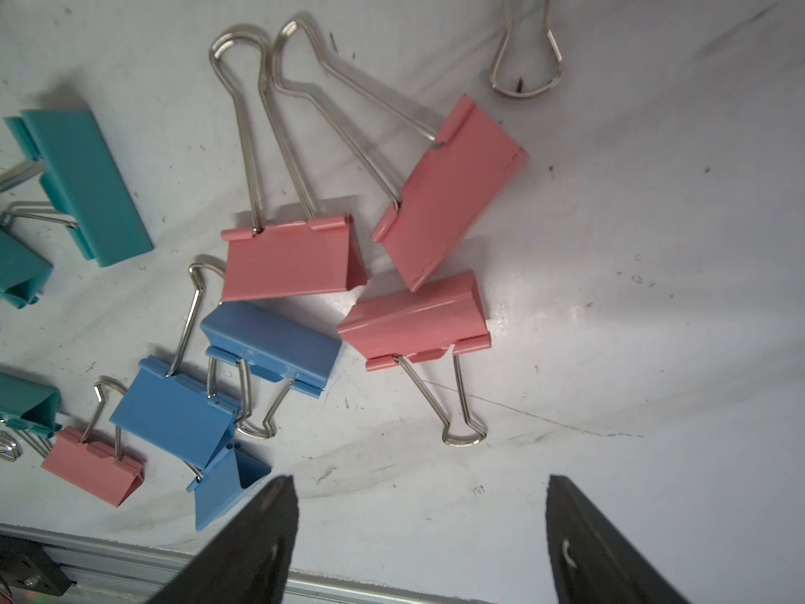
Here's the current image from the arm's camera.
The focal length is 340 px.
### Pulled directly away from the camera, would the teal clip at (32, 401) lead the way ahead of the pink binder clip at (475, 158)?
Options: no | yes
yes

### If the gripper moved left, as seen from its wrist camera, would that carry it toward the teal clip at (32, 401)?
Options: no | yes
yes

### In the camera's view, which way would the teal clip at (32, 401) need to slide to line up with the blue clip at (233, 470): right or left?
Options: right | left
right

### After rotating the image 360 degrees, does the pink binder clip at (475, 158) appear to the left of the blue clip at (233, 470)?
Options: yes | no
no

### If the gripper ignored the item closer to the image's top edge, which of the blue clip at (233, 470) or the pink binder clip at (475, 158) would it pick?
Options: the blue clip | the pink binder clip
the blue clip

